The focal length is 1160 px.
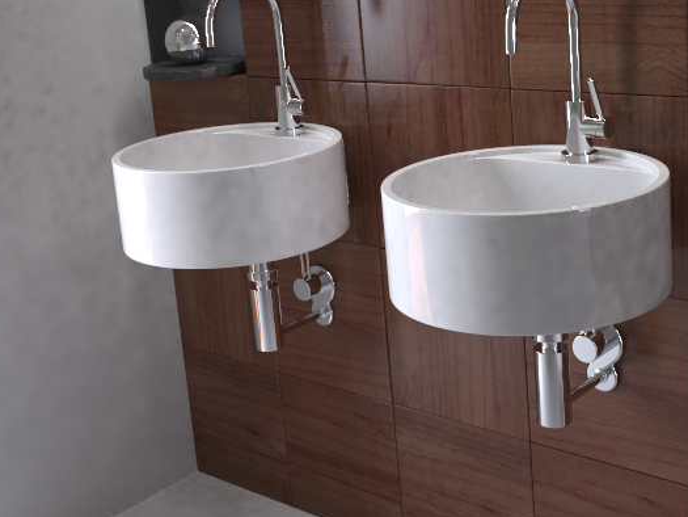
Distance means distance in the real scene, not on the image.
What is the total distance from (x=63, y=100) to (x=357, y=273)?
0.70 metres

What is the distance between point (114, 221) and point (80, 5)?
1.52 ft

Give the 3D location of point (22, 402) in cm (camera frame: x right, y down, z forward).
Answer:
(-65, 29, 241)

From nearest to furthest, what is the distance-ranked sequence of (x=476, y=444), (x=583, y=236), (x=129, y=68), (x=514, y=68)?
(x=583, y=236) < (x=514, y=68) < (x=476, y=444) < (x=129, y=68)

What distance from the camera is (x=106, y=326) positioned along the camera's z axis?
2541mm

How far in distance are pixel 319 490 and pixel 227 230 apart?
2.66 feet

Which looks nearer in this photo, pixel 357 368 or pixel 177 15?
pixel 357 368

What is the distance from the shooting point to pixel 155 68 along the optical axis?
238 centimetres

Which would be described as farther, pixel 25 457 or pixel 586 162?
pixel 25 457

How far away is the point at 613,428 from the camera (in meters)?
1.96

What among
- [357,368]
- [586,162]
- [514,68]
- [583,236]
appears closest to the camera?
[583,236]

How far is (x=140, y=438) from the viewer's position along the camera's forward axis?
2.66m

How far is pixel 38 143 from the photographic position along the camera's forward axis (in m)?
2.35

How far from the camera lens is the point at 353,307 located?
229cm

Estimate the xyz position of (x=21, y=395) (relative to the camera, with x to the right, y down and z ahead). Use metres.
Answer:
(-0.66, 0.28, 2.41)

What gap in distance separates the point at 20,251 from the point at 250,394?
0.59 metres

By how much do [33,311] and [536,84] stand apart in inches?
45.3

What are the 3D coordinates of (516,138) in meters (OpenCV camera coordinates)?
(0.29, -0.20, 1.92)

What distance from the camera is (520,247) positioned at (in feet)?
4.93

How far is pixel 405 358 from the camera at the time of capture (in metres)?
2.24

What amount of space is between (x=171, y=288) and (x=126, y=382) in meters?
0.23

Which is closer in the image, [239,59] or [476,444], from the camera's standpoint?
[476,444]

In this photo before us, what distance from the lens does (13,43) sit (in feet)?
7.44
